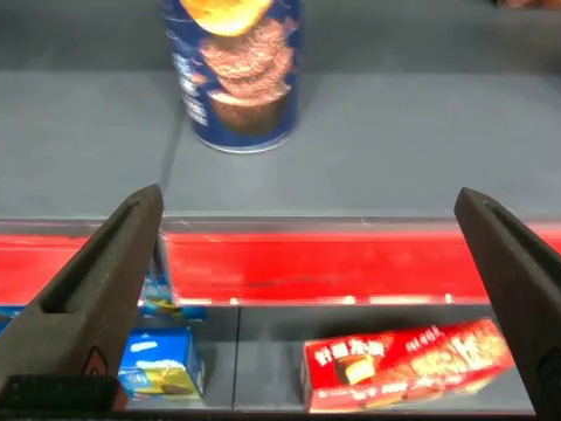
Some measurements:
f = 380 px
Input: Please report the distance between the lens and the point at (362, 255).
Output: 0.193 meters
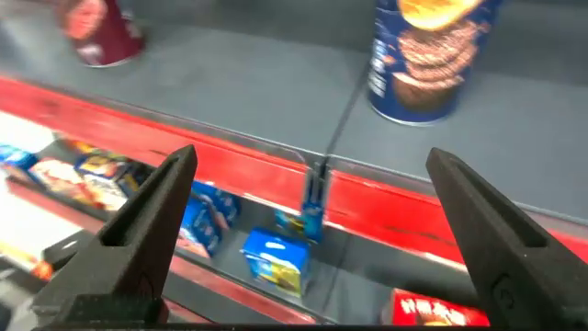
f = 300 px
Input: Please report the distance between the lens and the point at (48, 113).
Output: 0.303 meters
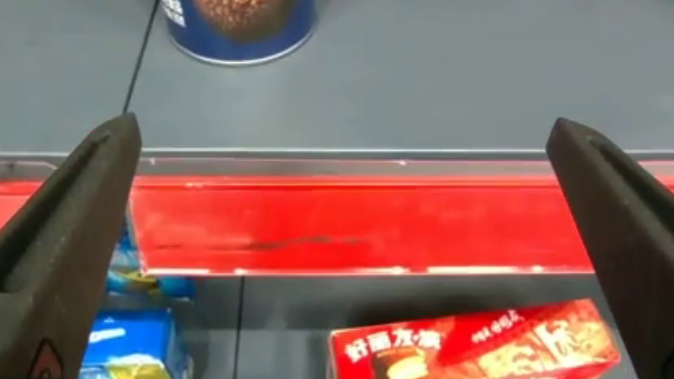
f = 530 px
Input: Please report the distance between the lens and the point at (533, 223).
Output: 0.202 meters
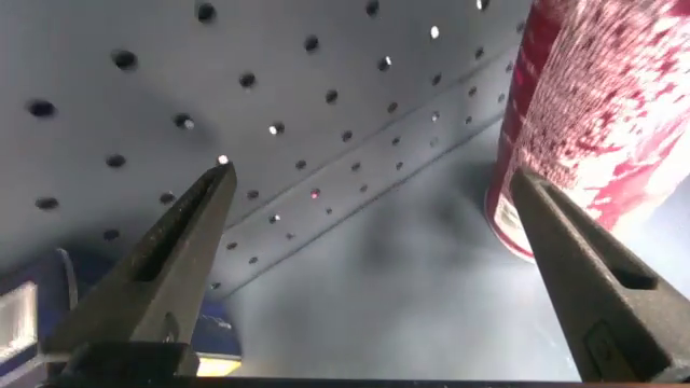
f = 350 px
Input: Please report the distance between the lens and the point at (25, 302).
Output: 0.108 meters
